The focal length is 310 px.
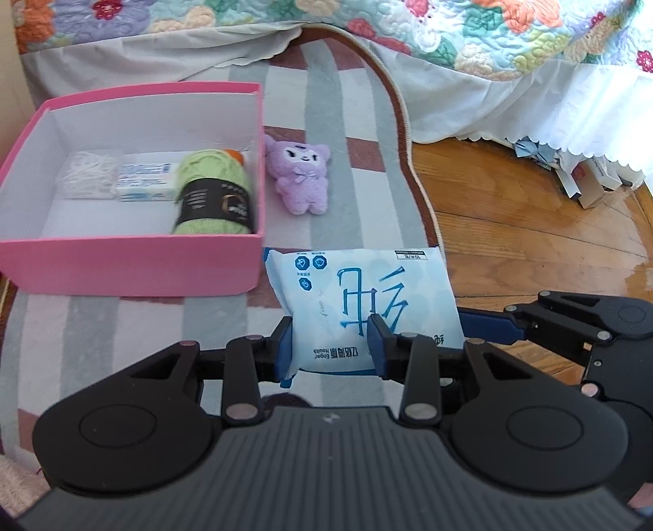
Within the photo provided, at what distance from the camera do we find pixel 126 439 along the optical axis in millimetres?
43

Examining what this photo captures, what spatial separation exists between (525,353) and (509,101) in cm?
45.5

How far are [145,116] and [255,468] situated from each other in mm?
375

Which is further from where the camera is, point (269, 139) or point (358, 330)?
point (269, 139)

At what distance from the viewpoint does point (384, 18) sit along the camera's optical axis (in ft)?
1.065

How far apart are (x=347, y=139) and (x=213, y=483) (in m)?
0.465

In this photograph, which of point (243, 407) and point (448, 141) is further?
point (448, 141)

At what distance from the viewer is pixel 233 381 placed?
71 millimetres

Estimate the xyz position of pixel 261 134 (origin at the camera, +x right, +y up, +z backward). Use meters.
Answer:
(-0.060, 0.105, -0.254)

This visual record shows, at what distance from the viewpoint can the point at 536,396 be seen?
0.054m

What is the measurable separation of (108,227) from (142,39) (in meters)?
0.288

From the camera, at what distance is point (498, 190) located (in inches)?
20.45

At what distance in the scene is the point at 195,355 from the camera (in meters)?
0.086

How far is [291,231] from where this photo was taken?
34.1 cm

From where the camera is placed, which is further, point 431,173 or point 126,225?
point 431,173

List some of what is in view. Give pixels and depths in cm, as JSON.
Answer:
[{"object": "green yarn", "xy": [211, 199], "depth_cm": 25.0}, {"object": "purple plush", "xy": [299, 180], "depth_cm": 33.3}, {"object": "wipes pack", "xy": [361, 303], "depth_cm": 16.2}, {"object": "pink box", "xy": [122, 261], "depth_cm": 19.6}]

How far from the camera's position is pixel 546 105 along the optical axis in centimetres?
46.4

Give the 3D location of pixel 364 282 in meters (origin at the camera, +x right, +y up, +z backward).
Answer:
(0.020, -0.017, -0.167)
